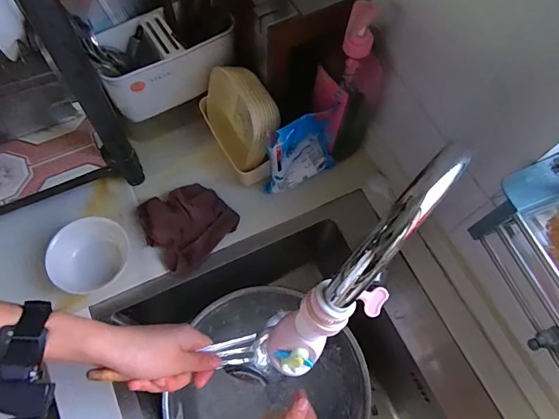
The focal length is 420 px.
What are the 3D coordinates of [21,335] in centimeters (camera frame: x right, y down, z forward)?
(-21.5, 10.5, 34.8)

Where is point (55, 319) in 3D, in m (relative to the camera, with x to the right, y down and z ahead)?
(-0.195, 0.096, 0.362)

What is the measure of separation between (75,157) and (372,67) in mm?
428

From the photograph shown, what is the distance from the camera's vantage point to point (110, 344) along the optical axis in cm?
37.4

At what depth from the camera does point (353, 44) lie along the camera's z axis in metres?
0.50

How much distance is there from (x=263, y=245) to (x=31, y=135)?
37.3 centimetres

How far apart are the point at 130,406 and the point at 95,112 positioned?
0.38 m

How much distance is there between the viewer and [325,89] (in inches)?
22.32

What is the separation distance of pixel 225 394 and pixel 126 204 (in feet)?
1.09

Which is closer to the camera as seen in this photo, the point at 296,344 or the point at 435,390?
the point at 296,344

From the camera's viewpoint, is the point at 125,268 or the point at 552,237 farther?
the point at 125,268

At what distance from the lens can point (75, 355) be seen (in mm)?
365

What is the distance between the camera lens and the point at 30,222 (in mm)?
624

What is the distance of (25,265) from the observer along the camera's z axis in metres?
0.60

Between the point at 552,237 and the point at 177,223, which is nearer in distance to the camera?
the point at 552,237

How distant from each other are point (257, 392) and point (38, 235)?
405 millimetres

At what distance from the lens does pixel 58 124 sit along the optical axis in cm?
61.4

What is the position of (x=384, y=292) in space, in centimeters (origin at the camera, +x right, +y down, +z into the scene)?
(8.6, 6.8, 34.1)

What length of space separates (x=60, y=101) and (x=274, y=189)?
347 mm

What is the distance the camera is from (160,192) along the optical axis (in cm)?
66.9

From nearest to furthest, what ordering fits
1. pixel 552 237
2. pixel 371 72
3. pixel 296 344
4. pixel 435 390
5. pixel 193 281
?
1. pixel 296 344
2. pixel 552 237
3. pixel 371 72
4. pixel 193 281
5. pixel 435 390

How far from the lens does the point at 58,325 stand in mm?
360

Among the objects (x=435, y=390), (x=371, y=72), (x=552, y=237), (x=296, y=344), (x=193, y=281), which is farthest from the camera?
(x=435, y=390)
